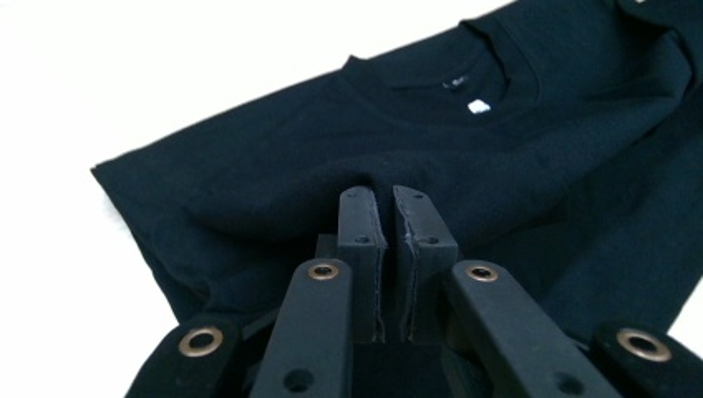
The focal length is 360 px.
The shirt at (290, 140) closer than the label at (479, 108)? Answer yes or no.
yes
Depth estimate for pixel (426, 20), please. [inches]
14.0 inches
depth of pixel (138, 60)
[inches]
11.0 inches
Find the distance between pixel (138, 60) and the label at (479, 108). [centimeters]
26.7 centimeters
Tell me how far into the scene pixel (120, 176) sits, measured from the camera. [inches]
7.7 inches
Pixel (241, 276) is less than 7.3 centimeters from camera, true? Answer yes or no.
no
